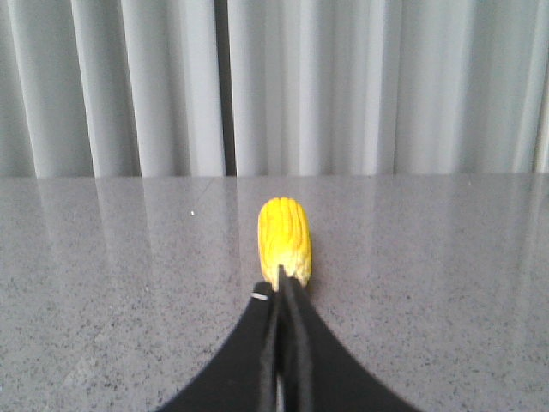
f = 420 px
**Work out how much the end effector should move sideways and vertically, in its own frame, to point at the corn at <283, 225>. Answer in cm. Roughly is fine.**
1cm to the right, then 9cm down.

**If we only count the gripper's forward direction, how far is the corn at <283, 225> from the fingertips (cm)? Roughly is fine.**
25cm.

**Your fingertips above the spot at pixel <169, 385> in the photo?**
Yes.

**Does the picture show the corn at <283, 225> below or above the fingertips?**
Above.

